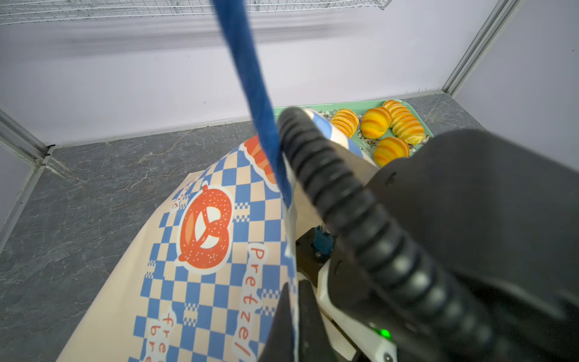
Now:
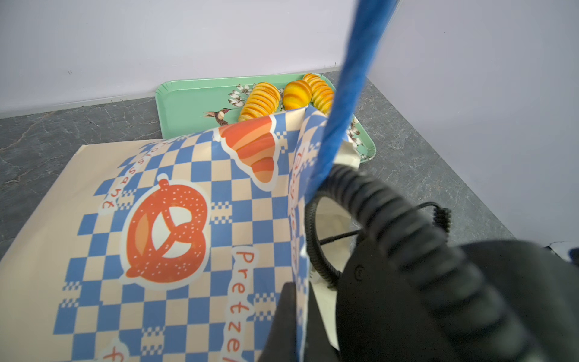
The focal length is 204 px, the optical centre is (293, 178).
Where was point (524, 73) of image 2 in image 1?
out of view
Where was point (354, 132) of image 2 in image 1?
hidden
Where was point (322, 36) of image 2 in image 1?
[407, 64]
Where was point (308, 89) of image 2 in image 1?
[388, 115]
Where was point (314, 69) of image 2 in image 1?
[396, 95]
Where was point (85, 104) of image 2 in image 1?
[210, 125]
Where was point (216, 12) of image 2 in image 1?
[310, 52]
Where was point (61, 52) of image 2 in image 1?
[204, 89]
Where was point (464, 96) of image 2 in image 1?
out of view
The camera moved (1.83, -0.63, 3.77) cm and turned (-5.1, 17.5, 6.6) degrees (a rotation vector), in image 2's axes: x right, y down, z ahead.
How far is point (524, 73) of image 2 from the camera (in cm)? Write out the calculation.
Same point in image 1: out of view, so can't triangulate
Depth by eye ≈ 43.0 cm
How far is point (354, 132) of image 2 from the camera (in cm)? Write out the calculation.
Same point in image 1: hidden, so can't triangulate
Depth by eye ≈ 53.4 cm
